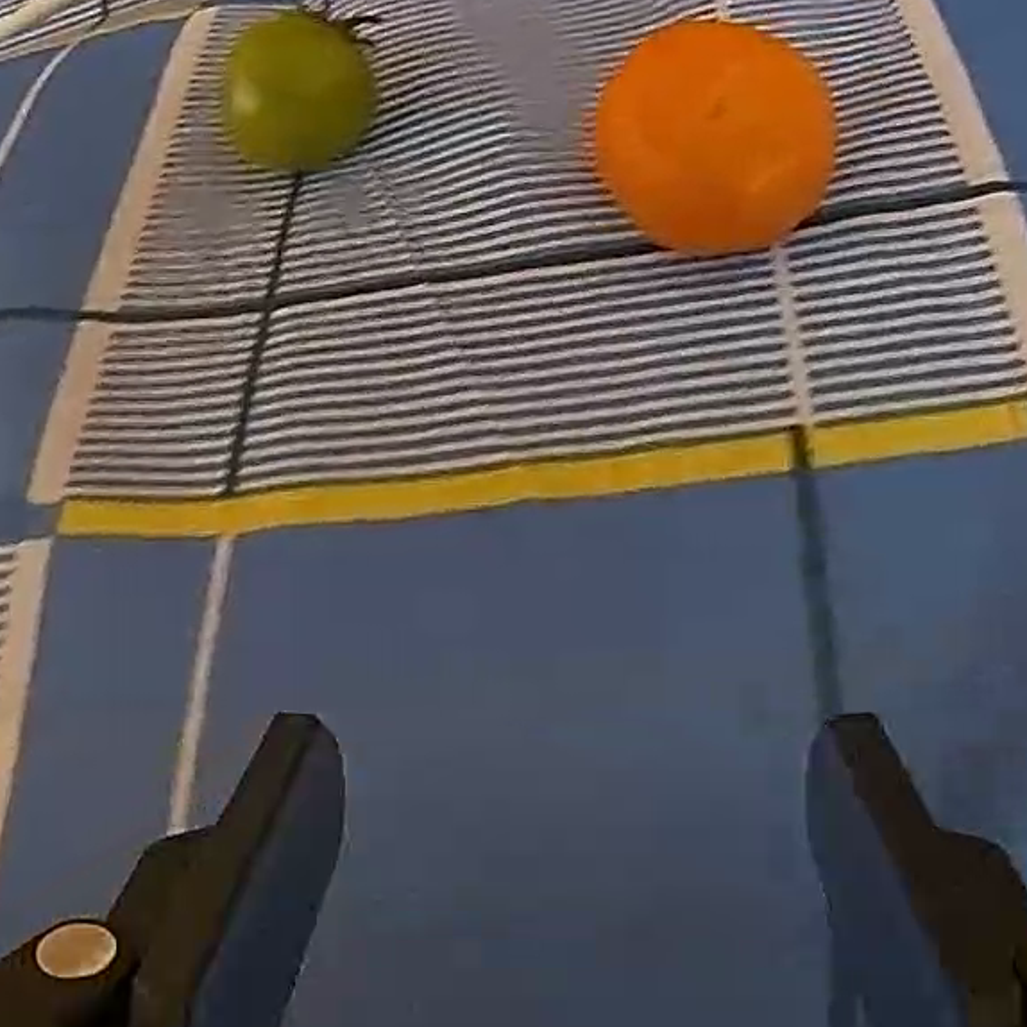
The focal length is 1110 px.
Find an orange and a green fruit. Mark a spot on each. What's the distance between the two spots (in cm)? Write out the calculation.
Orange: at (709, 117), depth ~ 16.5 cm
Green fruit: at (303, 84), depth ~ 20.7 cm
Offset across the image ~ 7.7 cm
Depth offset = 20.7 - 16.5 = 4.2 cm
Straight-line distance = sqrt(offset across the image**2 + depth offset**2) = sqrt(7.7**2 + 4.2**2) = 8.8 cm
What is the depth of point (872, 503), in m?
0.152
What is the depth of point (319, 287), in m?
0.202
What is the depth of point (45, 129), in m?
0.246
